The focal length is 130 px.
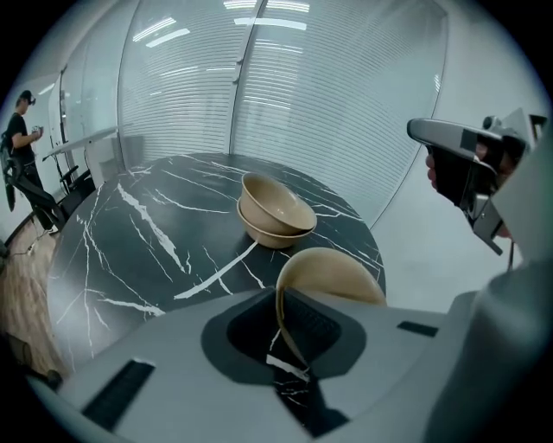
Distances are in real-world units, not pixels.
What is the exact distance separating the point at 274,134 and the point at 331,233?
1.967 ft

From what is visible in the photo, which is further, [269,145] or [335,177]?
[335,177]

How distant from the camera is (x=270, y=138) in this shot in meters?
0.615

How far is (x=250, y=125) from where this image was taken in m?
0.577

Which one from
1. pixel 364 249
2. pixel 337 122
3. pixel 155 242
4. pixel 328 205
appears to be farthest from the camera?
pixel 337 122

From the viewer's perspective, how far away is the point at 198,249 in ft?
0.507

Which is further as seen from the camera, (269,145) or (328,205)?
(269,145)

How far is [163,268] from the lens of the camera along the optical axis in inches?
4.70

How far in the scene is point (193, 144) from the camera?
2.074 feet

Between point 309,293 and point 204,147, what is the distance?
864 millimetres

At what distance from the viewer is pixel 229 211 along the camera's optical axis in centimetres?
23.3

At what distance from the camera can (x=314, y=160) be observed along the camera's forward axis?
0.657 meters

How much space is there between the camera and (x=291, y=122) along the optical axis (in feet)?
1.817

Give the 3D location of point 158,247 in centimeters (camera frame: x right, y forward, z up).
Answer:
(-15.8, 13.7, -3.5)

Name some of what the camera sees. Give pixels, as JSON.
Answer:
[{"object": "tan bowl", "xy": [332, 275]}]

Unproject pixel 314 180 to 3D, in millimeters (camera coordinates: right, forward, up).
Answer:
(155, 514, 171)

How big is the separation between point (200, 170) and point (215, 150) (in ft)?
1.306

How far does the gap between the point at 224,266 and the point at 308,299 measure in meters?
0.108
